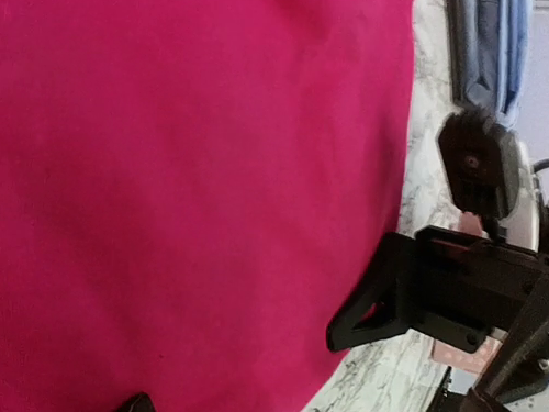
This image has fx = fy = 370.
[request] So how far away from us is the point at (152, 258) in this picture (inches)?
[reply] 3.7 inches
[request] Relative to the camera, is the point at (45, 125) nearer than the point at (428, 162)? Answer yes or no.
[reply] Yes
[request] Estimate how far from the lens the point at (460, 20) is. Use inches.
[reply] 15.4 inches
